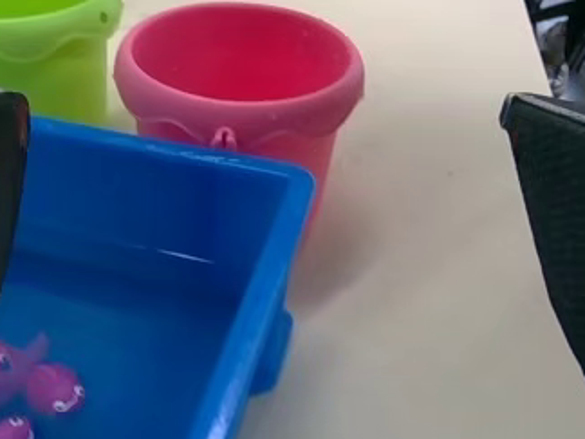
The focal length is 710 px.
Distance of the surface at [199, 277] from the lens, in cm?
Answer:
29.0 centimetres
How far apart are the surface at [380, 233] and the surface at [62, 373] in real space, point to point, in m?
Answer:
0.169 metres
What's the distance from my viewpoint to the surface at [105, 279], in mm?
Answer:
298 millimetres
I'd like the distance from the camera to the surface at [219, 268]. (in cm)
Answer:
28.6 centimetres
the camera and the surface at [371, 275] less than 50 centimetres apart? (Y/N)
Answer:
Y
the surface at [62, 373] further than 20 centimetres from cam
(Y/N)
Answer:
Y
